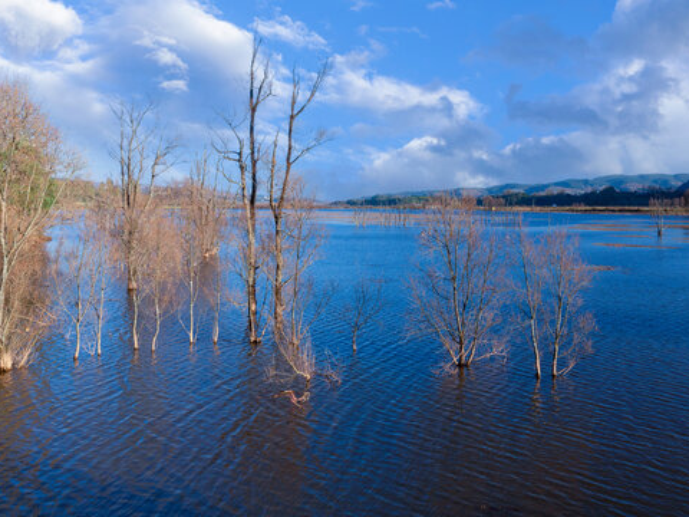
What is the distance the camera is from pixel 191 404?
17.3 metres

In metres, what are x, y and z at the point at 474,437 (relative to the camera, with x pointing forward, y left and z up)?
(14.48, -3.93, -5.39)

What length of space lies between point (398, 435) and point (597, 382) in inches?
353

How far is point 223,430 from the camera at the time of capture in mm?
15312

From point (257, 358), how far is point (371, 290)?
55.6 ft

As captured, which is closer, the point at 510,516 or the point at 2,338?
the point at 510,516

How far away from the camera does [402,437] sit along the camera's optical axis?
14.5 m

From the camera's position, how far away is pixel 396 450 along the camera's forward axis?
13755 millimetres

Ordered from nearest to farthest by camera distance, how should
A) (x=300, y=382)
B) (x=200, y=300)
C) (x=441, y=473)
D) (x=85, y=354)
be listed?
(x=441, y=473)
(x=300, y=382)
(x=85, y=354)
(x=200, y=300)

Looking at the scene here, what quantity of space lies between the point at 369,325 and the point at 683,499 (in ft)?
59.2

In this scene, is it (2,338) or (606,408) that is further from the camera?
(2,338)

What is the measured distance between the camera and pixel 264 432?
15067 millimetres

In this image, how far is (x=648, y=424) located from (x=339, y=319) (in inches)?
694

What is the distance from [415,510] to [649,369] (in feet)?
45.8

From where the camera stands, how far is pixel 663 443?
13.5 metres

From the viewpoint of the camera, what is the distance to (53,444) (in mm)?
14459

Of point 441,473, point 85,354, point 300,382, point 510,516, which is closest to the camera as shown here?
point 510,516

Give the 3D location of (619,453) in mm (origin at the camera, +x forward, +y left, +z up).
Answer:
(13097, -7667, -5425)

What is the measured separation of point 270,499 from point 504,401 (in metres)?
9.02

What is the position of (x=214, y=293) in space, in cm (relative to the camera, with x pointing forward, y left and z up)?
(3651, 941, -257)

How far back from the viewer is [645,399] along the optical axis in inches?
652

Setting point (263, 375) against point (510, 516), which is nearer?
point (510, 516)

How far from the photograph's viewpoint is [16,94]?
116 ft
